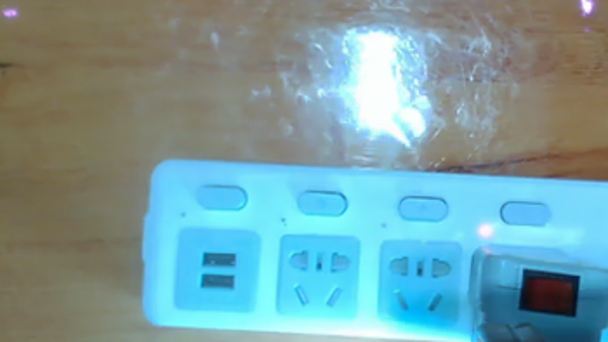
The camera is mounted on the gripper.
(1) For this image, determine the depth of the point at (310, 259).
Solution: 32.8 centimetres
(2) From this vantage point, how far off is the point at (171, 14)?
Solution: 36.8 centimetres
(3) What is the distance between the point at (171, 14) and the point at (374, 157), measured point to point?
Solution: 11.4 centimetres
(4) Let me know the depth of the point at (191, 101).
Solution: 36.7 centimetres
